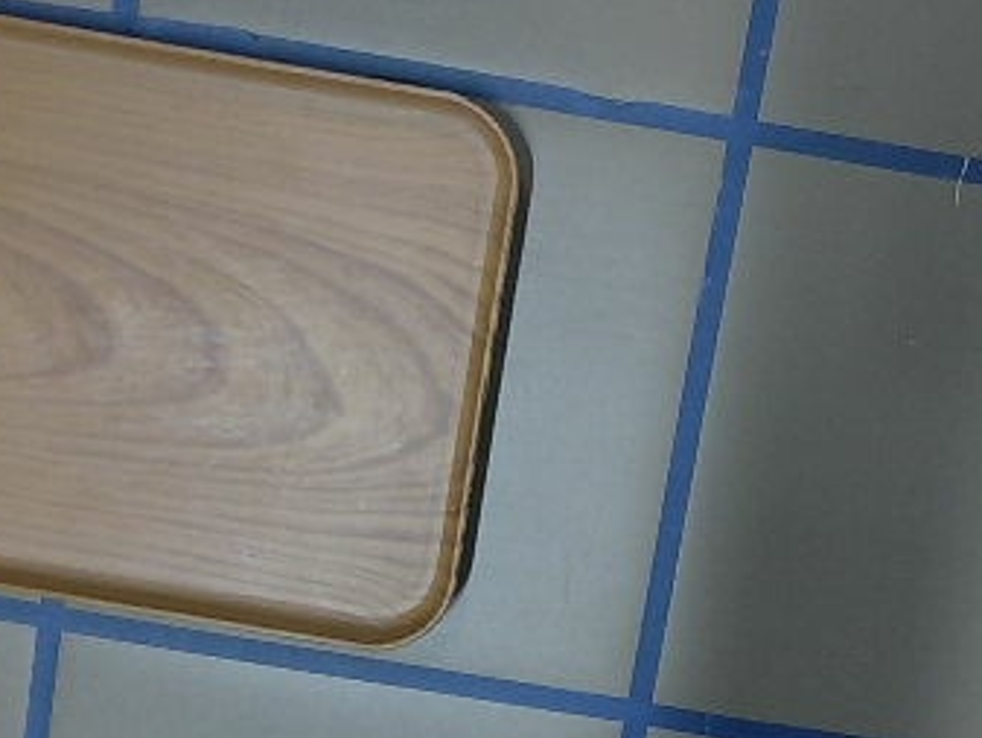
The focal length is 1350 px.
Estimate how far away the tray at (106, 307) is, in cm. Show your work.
Physical span: about 22.2 cm
Opposite edges: (48, 590), (138, 43)
Apparent span = sqrt((138 - 48)^2 + (590 - 43)^2) = 554 px
Distance = focal length * physical span / apparent span = 1350 * 22.2 / 554 = 54.1 cm
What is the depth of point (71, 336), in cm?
53.1
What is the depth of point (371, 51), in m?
0.521
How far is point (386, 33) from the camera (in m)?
0.521
